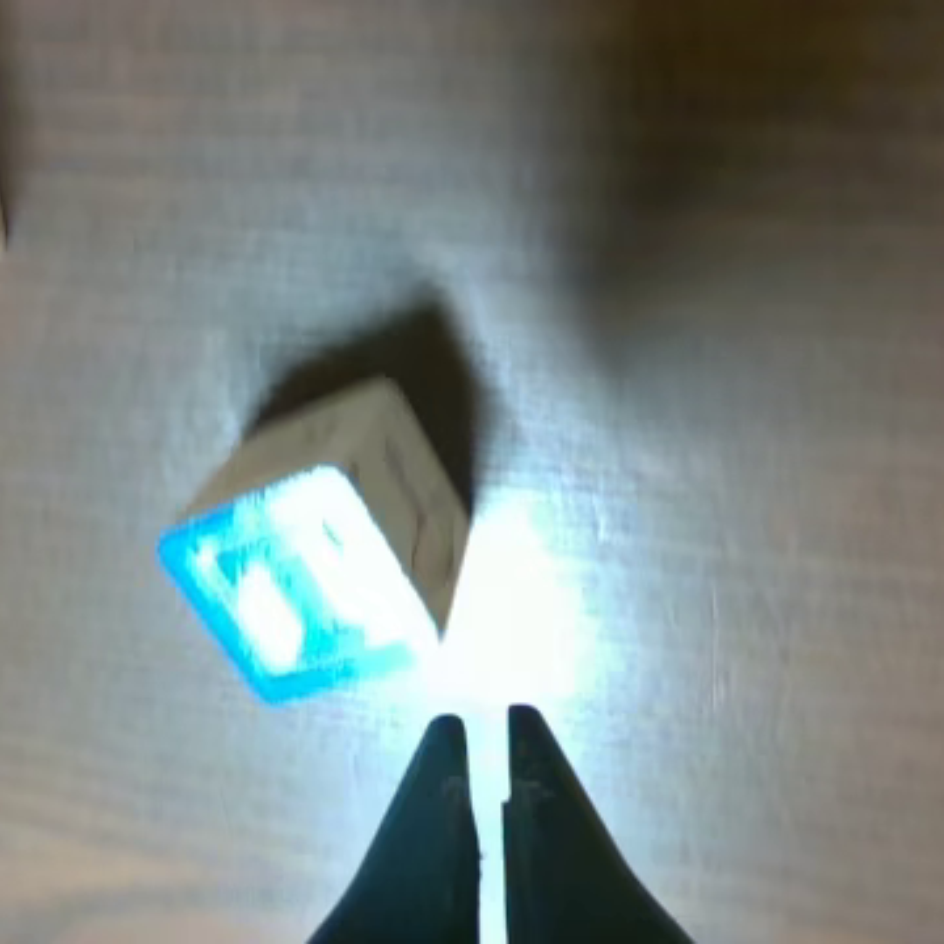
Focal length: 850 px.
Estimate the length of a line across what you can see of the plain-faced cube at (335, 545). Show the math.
Actual span ≈ 4.1 cm
Edge pixels: (203, 618), (449, 483)
Apparent span = √((449 − 203)² + (618 − 483)²) = 281 px
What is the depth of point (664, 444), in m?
0.127
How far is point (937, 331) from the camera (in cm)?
11.4
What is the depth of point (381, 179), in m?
0.116
